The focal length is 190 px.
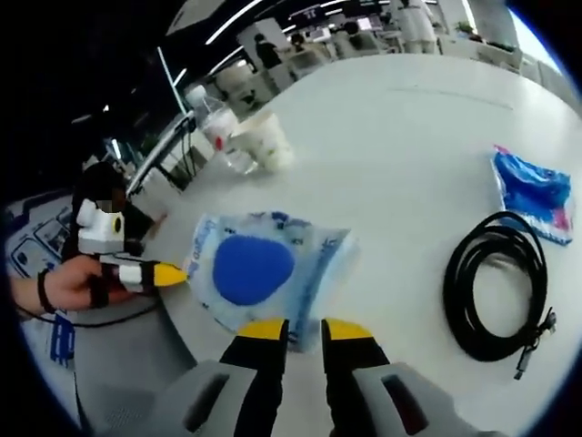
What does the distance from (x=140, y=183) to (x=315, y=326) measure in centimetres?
46.5

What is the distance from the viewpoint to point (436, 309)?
0.336ft

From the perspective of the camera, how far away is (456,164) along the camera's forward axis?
0.500ft

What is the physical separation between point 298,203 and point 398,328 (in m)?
0.165

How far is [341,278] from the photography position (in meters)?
0.151

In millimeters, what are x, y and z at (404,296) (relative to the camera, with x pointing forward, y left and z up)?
(120, -77, -51)

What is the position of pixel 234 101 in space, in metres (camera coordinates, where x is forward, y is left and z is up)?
(3.733, 1.574, 3.001)

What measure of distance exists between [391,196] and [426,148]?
9.1 cm

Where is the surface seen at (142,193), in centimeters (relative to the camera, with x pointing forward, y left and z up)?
(122.0, 134.2, 28.1)

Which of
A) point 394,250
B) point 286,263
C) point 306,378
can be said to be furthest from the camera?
point 286,263

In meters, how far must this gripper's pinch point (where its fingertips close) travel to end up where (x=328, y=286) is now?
0.024

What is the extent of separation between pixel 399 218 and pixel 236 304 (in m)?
0.173

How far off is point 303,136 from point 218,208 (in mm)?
194

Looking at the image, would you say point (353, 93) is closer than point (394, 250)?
No

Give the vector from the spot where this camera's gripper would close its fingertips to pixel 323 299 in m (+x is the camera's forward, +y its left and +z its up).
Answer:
(0.015, -0.007, -0.002)

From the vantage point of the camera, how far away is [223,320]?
17.1cm

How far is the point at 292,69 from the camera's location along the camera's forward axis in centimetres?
233.1

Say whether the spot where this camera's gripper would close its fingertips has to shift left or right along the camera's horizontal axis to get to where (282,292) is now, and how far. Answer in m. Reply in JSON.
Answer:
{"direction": "left", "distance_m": 0.026}

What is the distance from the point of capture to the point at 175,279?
0.206 meters

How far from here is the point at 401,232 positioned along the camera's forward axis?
148 millimetres

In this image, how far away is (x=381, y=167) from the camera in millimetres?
198

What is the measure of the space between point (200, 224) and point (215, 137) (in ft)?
0.439

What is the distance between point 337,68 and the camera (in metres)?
0.593

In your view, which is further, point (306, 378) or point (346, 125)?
point (346, 125)

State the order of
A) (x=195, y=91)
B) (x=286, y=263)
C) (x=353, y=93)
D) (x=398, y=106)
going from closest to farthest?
(x=286, y=263)
(x=195, y=91)
(x=398, y=106)
(x=353, y=93)

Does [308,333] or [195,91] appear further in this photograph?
[195,91]

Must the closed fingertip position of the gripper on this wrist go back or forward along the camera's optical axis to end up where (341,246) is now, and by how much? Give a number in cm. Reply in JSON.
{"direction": "forward", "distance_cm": 2.8}
